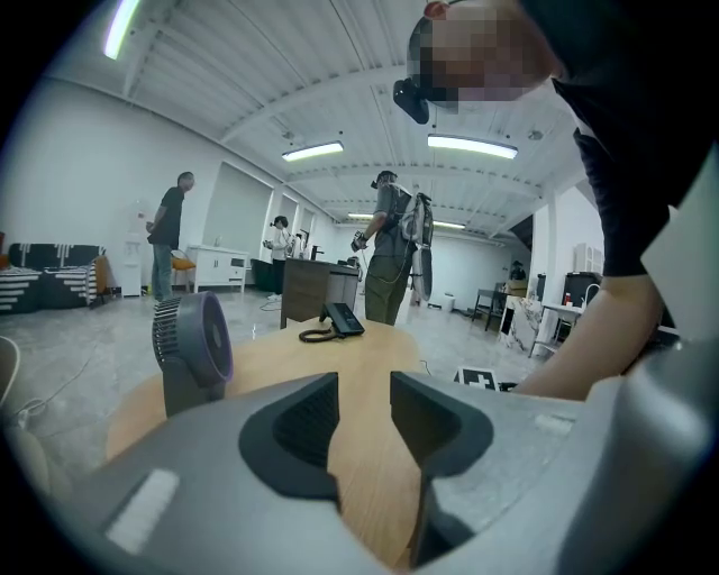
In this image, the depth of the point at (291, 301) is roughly 1.4m.
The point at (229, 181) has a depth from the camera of 2.5m.
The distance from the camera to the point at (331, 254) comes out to 5.1m.
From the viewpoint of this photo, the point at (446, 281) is 4.8m away.
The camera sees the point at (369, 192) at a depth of 4.0m.
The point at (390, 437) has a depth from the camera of 0.2m.
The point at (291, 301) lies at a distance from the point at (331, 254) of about 3.9m.
